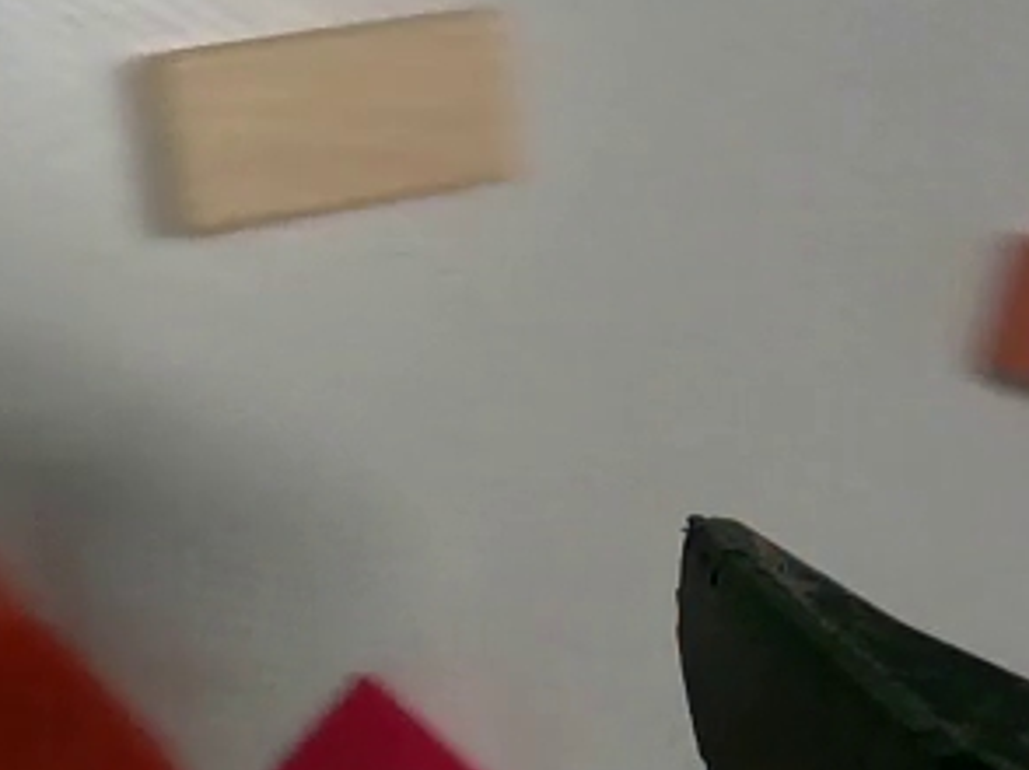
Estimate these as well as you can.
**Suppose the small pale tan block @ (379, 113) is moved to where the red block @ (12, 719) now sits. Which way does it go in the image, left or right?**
left

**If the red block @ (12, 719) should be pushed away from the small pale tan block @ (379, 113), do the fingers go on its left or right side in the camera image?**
right

